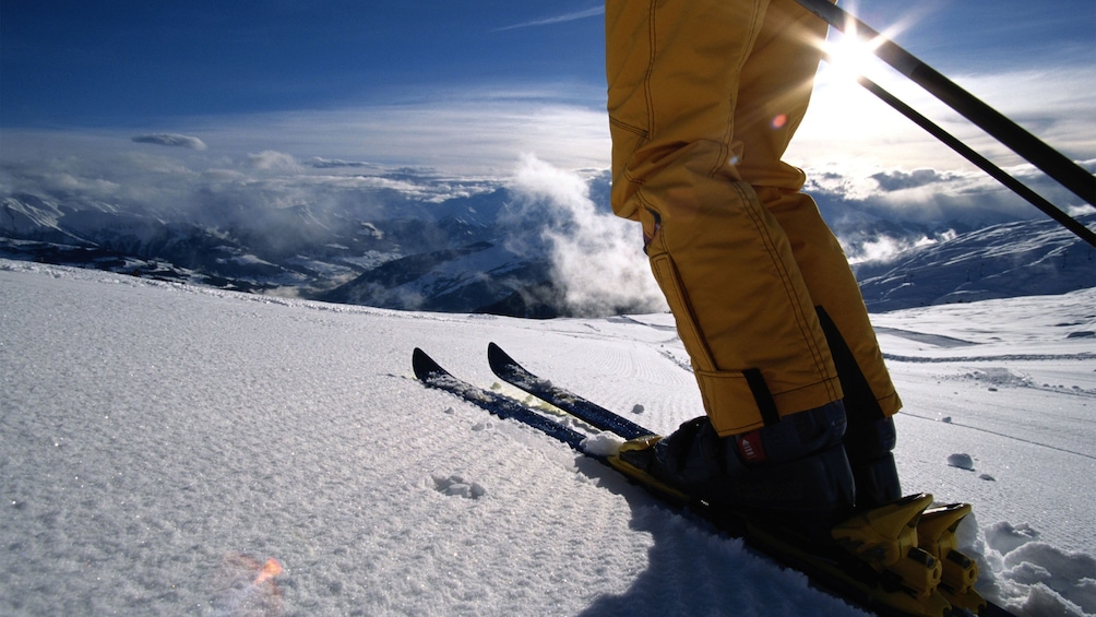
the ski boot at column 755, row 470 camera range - 67.1cm
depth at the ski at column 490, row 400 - 108.3cm
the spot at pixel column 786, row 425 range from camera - 64.2cm
